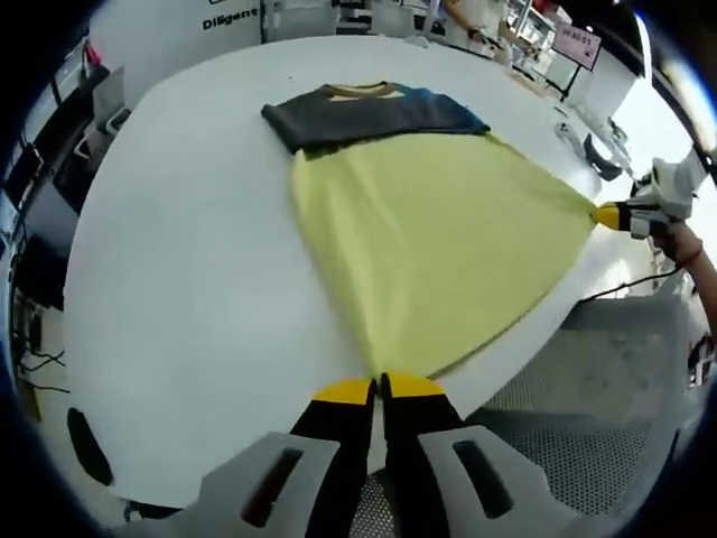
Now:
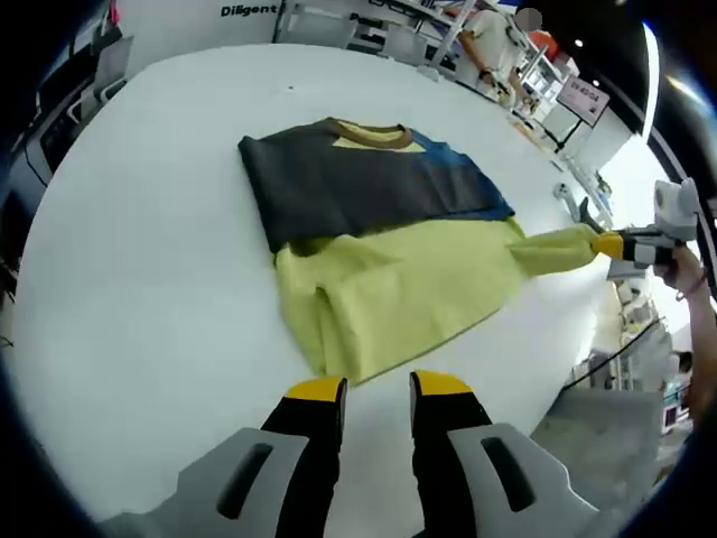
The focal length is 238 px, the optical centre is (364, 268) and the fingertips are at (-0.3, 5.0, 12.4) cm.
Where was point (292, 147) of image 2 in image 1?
[300, 105]
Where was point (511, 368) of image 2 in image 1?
[513, 262]
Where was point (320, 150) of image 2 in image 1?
[321, 104]
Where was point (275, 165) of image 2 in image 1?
[290, 119]
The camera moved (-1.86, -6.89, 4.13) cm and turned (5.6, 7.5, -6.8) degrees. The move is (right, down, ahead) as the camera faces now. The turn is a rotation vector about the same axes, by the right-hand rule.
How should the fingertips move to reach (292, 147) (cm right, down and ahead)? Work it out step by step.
In image 1: (300, 105)
Lens distortion: too large to triangulate
Depth ≈ 22.0 cm
Right of the camera ≈ -7.5 cm
Down from the camera ≈ -12.8 cm
Offset = (right, down, depth) - fingertips = (-7.5, -12.8, 22.0) - (-0.3, 5.0, 12.4) = (-7.2, -17.8, 9.6) cm
Between the fingers? no
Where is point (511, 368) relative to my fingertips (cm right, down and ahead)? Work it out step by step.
In image 1: (513, 262)
Lens distortion: too large to triangulate
Depth ≈ 18.3 cm
Right of the camera ≈ 14.3 cm
Down from the camera ≈ 9.6 cm
Offset = (right, down, depth) - fingertips = (14.3, 9.6, 18.3) - (-0.3, 5.0, 12.4) = (14.6, 4.6, 5.9) cm
Between the fingers? no
